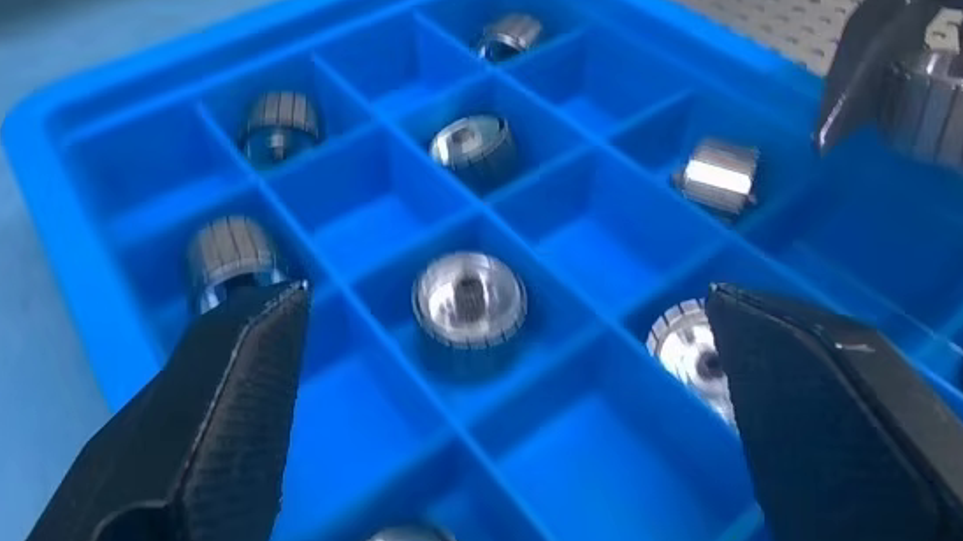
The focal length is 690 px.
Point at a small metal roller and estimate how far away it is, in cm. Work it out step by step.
Pixel: (234, 255)
Edge pixels: (189, 274), (271, 241)
Apparent size = √((271 - 189)² + (274 - 241)²) = 88 px
True size ≈ 2.8 cm
Distance from the camera = focal length · true size / apparent size = 690 · 2.8 / 88 = 22.0 cm
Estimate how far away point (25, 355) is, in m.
0.24
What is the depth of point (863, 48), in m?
0.18
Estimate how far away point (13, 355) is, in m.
0.24
